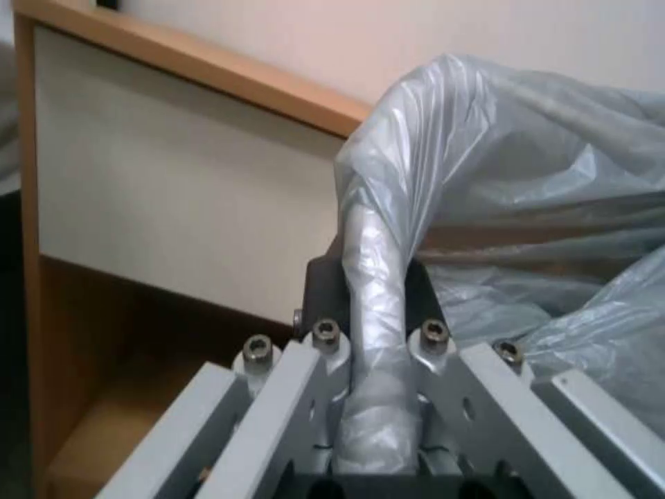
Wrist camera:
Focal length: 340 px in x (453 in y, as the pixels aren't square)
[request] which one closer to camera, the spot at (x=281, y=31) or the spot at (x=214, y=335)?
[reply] spot at (x=281, y=31)
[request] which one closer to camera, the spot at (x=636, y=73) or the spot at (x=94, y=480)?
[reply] spot at (x=94, y=480)
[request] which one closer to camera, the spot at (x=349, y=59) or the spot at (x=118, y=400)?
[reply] spot at (x=118, y=400)
